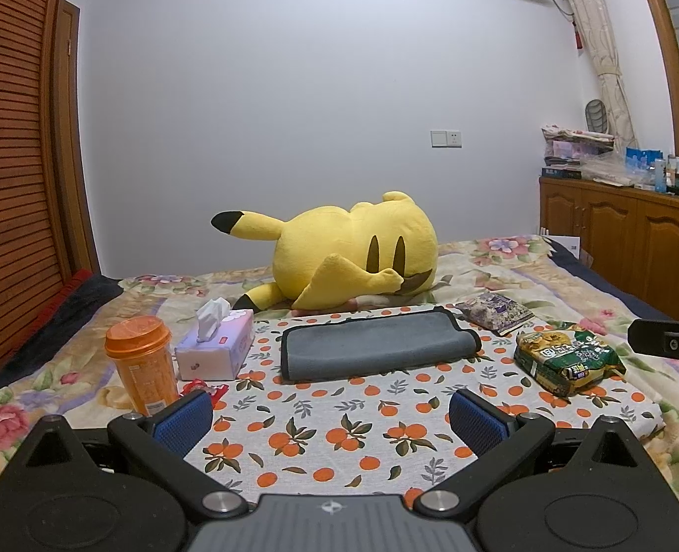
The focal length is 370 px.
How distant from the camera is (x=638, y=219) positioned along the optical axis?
1.144 meters

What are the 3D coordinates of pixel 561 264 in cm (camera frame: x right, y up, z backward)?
(69.1, 4.8, -100.0)

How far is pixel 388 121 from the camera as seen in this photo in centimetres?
176.4

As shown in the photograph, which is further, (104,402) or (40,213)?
(40,213)

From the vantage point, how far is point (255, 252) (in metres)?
1.879

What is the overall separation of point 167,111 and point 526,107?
1966 mm

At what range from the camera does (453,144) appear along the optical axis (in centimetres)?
182.0

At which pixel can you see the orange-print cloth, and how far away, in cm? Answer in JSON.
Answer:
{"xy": [330, 440], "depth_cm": 37.5}

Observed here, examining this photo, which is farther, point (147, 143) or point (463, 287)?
point (147, 143)

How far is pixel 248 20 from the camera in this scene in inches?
60.70

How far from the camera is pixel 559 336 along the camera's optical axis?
1.572 feet

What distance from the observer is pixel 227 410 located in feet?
1.435

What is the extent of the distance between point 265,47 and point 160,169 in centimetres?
82.8

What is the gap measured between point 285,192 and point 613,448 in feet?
6.022

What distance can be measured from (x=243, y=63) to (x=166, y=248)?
105.1 cm

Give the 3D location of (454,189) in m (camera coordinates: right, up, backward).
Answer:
(0.617, 0.474, -1.883)

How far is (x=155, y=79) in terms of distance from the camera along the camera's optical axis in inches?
61.69

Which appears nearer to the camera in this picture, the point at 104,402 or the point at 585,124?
the point at 104,402
